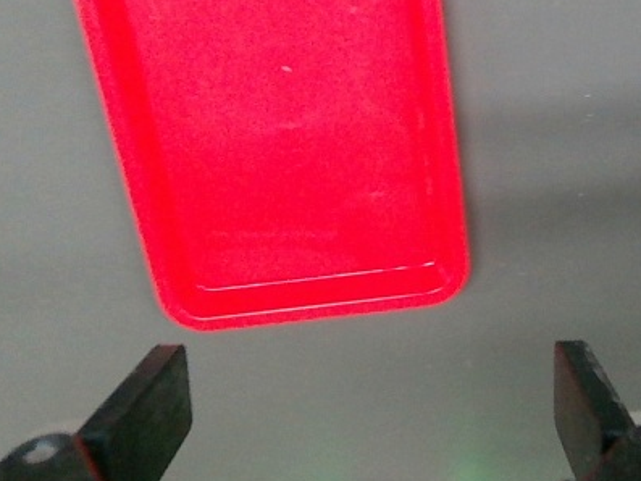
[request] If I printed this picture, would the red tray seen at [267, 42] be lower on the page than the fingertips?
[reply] no
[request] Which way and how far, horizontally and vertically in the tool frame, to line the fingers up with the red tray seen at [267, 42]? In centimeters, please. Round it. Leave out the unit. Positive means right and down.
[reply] -11, -12
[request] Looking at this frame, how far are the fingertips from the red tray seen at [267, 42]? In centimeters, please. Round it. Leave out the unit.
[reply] 37
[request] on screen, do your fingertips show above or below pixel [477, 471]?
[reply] above
